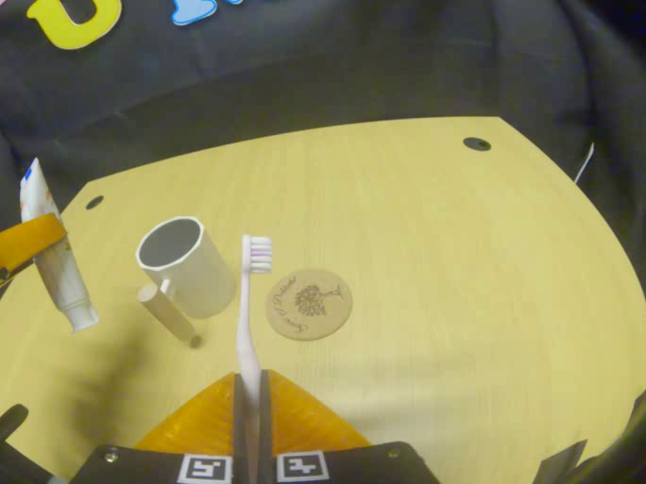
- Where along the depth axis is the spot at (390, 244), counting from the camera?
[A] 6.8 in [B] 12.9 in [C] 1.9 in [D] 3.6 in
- [B] 12.9 in
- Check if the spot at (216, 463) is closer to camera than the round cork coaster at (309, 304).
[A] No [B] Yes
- [B] Yes
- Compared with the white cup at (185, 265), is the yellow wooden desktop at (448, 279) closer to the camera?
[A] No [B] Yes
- [A] No
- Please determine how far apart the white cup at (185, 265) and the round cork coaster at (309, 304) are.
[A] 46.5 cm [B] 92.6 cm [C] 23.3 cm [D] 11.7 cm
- [D] 11.7 cm
